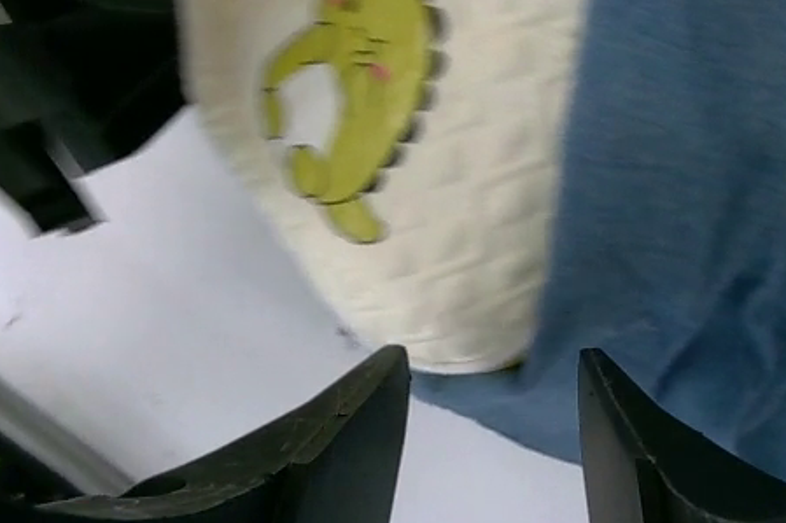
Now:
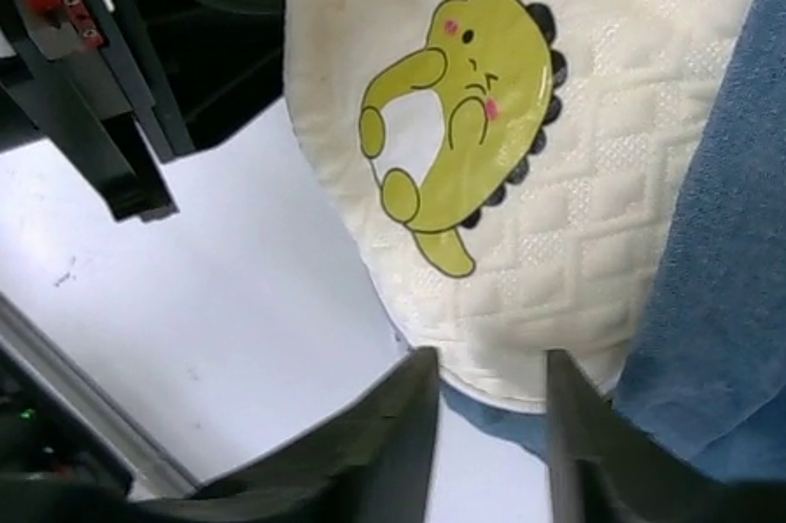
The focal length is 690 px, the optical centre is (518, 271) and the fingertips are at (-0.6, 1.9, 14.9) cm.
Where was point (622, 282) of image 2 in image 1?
[524, 227]
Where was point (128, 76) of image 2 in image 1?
[26, 80]
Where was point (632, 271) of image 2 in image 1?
[533, 215]
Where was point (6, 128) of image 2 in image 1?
out of view
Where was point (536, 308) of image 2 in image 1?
[447, 264]
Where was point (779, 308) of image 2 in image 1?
[678, 237]
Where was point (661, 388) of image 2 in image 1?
[580, 332]
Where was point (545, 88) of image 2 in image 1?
[422, 43]
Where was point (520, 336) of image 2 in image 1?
[437, 294]
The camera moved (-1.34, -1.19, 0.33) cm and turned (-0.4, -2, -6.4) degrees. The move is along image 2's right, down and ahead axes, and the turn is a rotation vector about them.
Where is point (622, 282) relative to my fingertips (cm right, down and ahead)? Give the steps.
Same point in image 1: (524, 227)
Lens distortion: small
With the camera's turn undone = (524, 227) rotated by (0.4, 2, 6.4) degrees = (553, 224)
Disparity in x = 553 − 622 = -69 px
Pixels from centre = 553 − 518 = 35 px
Depth = (focal length × move right − pixels from centre × move ahead) ÷ disparity = (690 × (-1.34) − 35 × 0.33) ÷ (-69) = (-924.6 − 11.55) ÷ (-69) = -936.15 ÷ (-69) = 13.6 cm
Right of the camera = (x − centre x) × depth ÷ focal length = (622 − 518) × 13.6 ÷ 690 = 2.0 cm
Down from the camera = (y − centre y) × depth ÷ focal length = (282 − 271) × 13.6 ÷ 690 = 0.2 cm
Offset = (right, down, depth) − fingertips = (2.0, 0.2, 13.6) − (-0.6, 1.9, 14.9) = (2.6, -1.7, -1.3) cm
Between the fingers? no
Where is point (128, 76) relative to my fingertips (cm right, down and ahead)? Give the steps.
Same point in image 1: (26, 80)
Lens distortion: small
With the camera's turn undone = (26, 80) rotated by (0.4, 2, 6.4) degrees = (84, 28)
Disparity in y = 28 − 76 = -48 px
Pixels from centre = 28 − 271 = -243 px
Depth = (focal length × move down − pixels from centre × move ahead) ÷ disparity = (690 × (-1.19) − (-243) × 0.33) ÷ (-48) = (-821.1 − (-80.19)) ÷ (-48) = -740.91 ÷ (-48) = 15.4 cm
Right of the camera = (x − centre x) × depth ÷ focal length = (128 − 518) × 15.4 ÷ 690 = -8.7 cm
Down from the camera = (y − centre y) × depth ÷ focal length = (76 − 271) × 15.4 ÷ 690 = -4.4 cm
Offset = (right, down, depth) − fingertips = (-8.7, -4.4, 15.4) − (-0.6, 1.9, 14.9) = (-8.1, -6.3, 0.5) cm
Between the fingers? no
